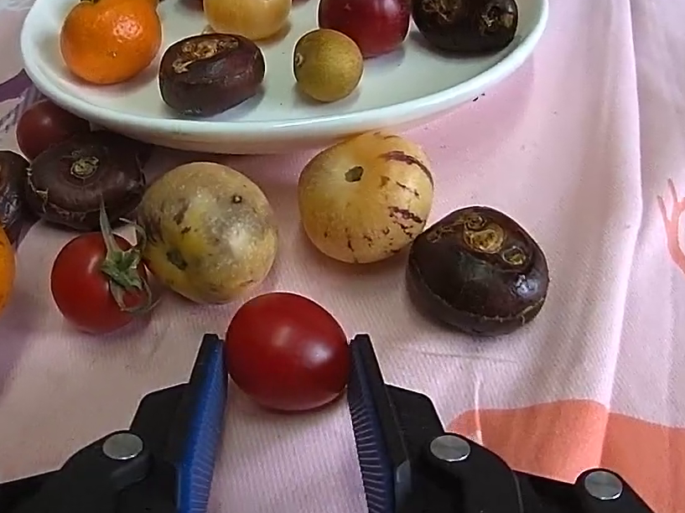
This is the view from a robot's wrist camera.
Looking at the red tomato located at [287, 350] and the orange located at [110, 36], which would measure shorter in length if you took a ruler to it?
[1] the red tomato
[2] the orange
[1]

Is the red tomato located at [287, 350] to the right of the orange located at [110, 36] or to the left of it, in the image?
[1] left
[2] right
[2]

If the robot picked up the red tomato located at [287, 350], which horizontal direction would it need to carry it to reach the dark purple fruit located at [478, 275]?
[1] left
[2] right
[2]

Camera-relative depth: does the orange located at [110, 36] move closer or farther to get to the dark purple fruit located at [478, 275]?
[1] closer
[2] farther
[1]

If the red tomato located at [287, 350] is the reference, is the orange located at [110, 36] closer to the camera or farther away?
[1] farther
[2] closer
[1]

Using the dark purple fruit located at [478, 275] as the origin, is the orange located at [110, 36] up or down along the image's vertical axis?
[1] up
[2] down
[1]

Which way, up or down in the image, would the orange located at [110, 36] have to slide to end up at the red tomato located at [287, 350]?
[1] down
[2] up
[1]

